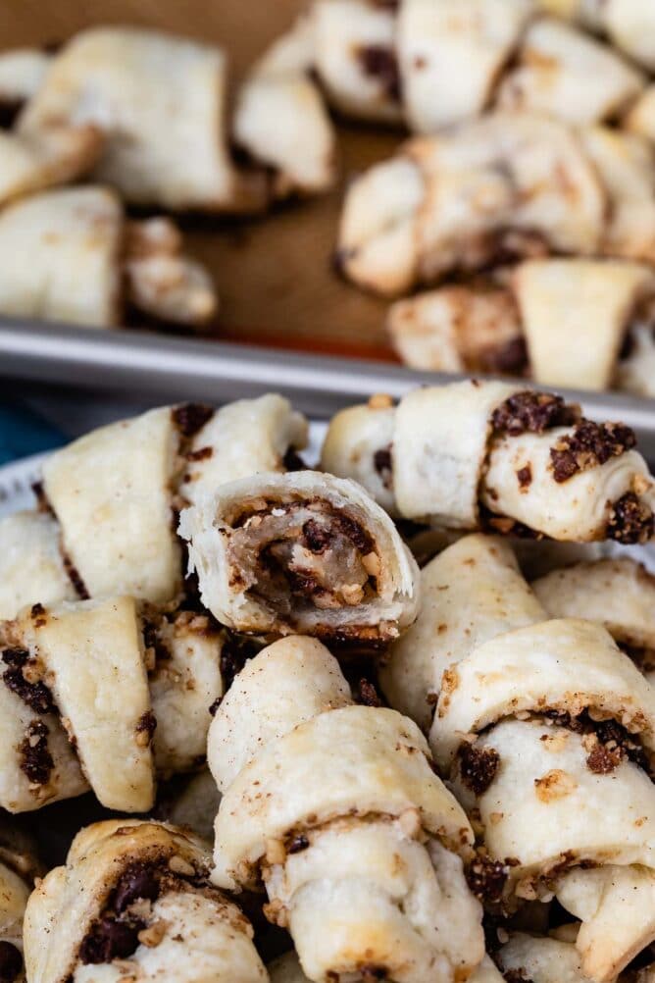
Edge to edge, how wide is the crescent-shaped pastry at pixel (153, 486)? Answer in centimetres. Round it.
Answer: I'd put it at 3 centimetres.
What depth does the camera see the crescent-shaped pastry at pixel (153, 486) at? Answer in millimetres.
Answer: The camera is 327 millimetres from the crescent-shaped pastry at pixel (153, 486).
